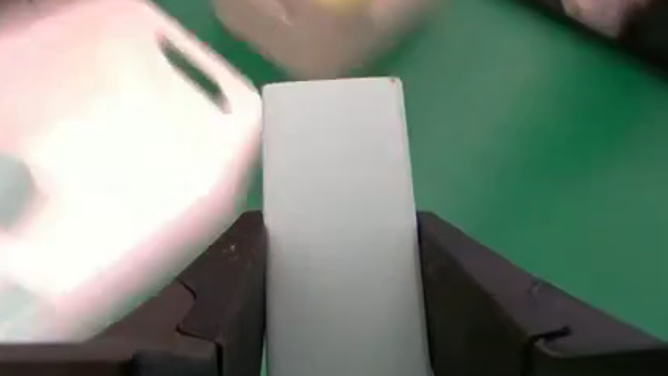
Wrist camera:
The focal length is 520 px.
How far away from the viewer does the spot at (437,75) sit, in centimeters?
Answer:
41
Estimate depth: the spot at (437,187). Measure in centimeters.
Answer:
35
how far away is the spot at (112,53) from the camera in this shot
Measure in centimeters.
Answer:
29
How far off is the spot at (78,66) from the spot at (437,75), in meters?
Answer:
0.26
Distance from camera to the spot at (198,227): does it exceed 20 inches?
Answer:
No
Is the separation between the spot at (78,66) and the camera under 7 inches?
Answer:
No
